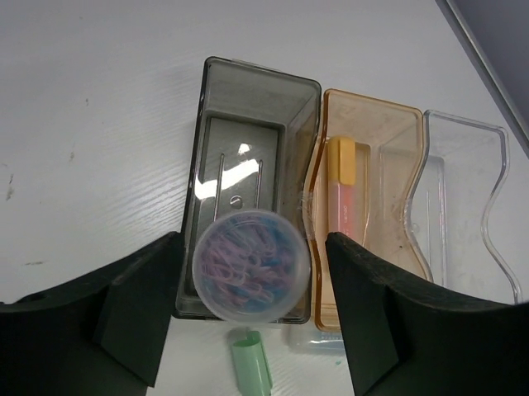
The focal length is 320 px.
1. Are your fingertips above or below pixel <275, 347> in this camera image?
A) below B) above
B) above
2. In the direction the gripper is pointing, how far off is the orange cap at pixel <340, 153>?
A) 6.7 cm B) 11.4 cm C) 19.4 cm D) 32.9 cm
B) 11.4 cm
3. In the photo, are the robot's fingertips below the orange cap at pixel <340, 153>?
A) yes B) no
A) yes
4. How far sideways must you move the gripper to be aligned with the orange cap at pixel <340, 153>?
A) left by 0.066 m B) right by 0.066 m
B) right by 0.066 m
